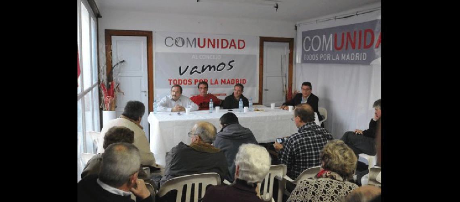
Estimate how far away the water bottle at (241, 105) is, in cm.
507.8
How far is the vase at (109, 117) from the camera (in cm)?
530.5
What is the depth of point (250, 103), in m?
5.129
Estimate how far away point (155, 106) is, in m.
5.066
